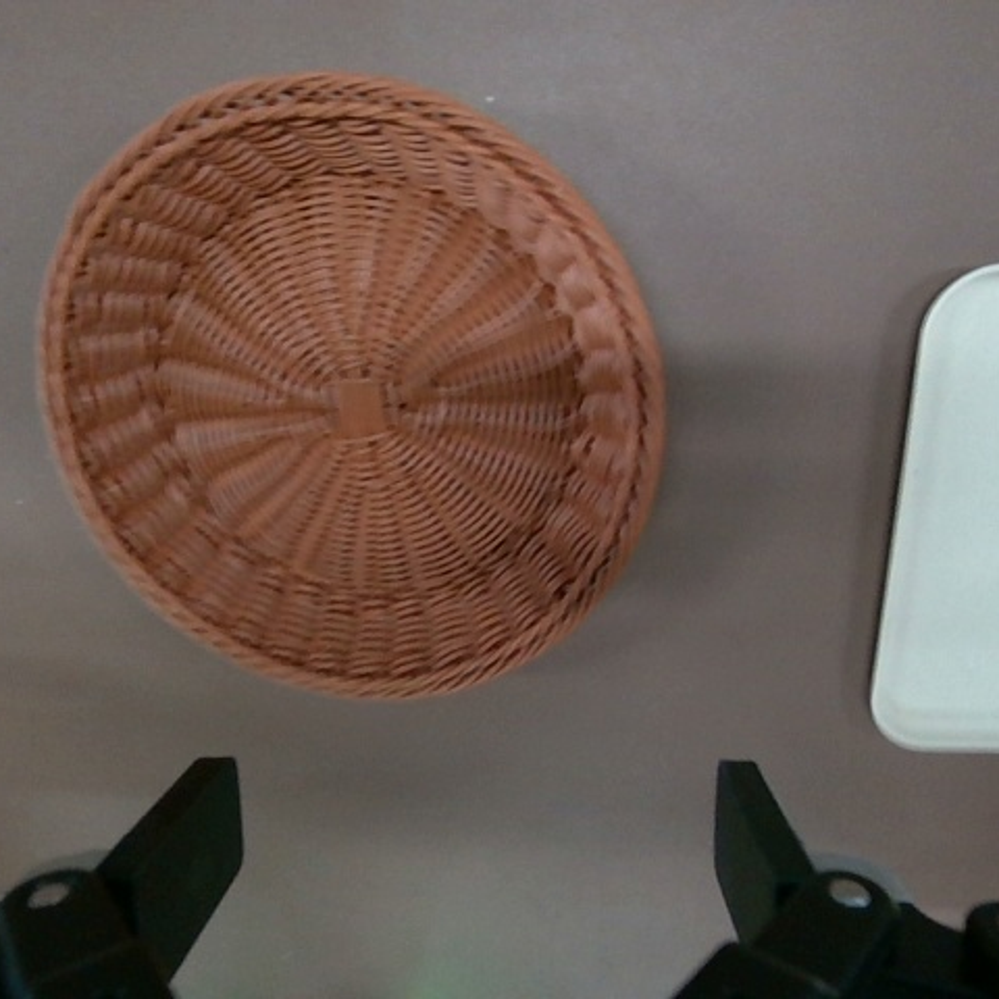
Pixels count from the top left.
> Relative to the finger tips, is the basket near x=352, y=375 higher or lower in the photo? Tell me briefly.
In the photo, the basket near x=352, y=375 appears higher than the finger tips.
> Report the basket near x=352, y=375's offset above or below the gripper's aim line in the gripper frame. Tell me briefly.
Should be 7.8 centimetres up.
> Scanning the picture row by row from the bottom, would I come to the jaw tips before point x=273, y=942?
No.
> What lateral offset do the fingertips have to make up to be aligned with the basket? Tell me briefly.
Should be 8.3 centimetres to the left.
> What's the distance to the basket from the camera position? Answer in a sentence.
I'd estimate 40.7 centimetres.
